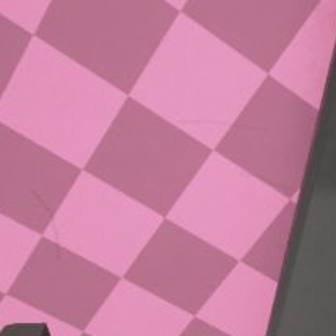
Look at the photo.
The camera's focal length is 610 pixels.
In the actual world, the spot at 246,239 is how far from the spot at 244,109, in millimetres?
around 32 mm
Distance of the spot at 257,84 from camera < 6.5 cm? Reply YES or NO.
NO
